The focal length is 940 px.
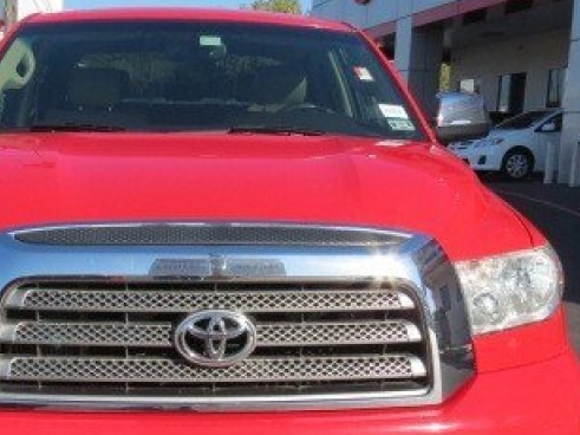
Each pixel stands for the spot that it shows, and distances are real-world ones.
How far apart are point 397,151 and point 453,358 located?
103 cm

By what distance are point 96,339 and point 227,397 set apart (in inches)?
14.1

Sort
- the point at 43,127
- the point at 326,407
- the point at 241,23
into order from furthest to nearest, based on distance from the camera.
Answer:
the point at 241,23 → the point at 43,127 → the point at 326,407

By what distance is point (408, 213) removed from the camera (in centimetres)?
255

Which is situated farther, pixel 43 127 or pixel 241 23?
pixel 241 23

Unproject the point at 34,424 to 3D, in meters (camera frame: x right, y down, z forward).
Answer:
(-0.62, 0.50, 2.21)

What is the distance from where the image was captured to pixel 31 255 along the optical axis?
229cm

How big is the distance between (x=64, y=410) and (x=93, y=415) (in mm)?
74

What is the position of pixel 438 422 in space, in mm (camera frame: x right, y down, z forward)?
(373, 515, 2337)

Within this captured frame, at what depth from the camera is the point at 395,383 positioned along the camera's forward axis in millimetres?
2402

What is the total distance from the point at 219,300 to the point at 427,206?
686 millimetres

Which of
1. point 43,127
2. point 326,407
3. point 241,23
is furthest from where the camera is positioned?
point 241,23

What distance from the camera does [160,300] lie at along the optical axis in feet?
7.57

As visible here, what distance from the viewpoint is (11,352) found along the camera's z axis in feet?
7.51

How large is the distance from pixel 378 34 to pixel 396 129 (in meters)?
23.4

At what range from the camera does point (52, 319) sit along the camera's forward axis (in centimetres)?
230

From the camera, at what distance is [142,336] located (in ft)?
7.55

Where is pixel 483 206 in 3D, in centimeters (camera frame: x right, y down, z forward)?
(58, -3, 285)

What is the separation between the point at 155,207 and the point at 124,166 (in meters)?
0.36

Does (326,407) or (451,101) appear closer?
(326,407)

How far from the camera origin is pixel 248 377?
91.6 inches

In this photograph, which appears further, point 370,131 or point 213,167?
point 370,131

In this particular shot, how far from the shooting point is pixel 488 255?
102 inches
